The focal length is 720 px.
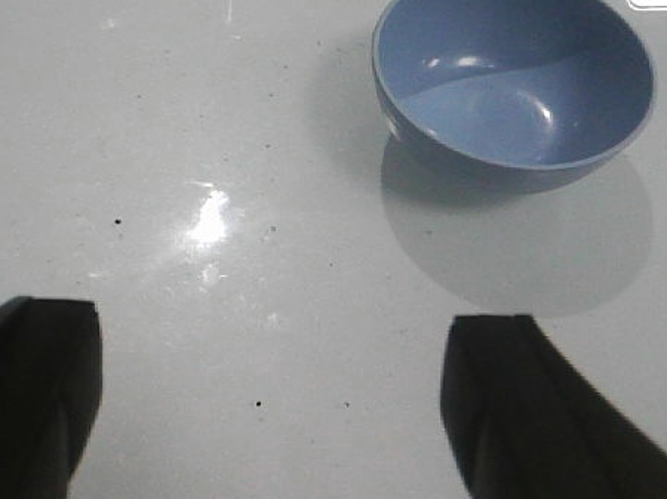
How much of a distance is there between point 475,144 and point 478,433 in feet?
1.039

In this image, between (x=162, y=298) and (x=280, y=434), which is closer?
(x=280, y=434)

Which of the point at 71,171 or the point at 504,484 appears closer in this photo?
the point at 504,484

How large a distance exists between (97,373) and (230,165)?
0.921ft

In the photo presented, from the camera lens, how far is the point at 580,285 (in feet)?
1.182

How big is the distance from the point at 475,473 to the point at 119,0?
417 millimetres

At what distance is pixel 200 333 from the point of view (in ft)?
1.092

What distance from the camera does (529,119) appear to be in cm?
40.7

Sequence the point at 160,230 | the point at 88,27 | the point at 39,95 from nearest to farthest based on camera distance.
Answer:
the point at 160,230, the point at 39,95, the point at 88,27

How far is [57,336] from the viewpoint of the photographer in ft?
0.324

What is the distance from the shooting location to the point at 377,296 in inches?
13.73

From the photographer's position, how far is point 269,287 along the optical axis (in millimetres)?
347

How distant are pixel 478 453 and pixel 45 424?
0.052 metres

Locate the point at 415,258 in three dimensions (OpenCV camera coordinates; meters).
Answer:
(0.040, 0.004, 0.361)

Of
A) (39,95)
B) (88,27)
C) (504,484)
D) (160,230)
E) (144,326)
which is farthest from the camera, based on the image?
(88,27)

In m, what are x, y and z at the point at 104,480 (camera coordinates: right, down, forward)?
(-0.093, 0.094, 0.300)

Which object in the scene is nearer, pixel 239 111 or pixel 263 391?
pixel 263 391

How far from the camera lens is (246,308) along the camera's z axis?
0.341 metres

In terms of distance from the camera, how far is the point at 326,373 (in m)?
0.329

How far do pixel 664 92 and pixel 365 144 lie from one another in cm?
17.7

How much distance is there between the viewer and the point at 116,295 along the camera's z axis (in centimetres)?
33.9

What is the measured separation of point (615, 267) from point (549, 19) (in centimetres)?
13.9

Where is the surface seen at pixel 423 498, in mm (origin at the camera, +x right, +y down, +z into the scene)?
(35, 99, 307)
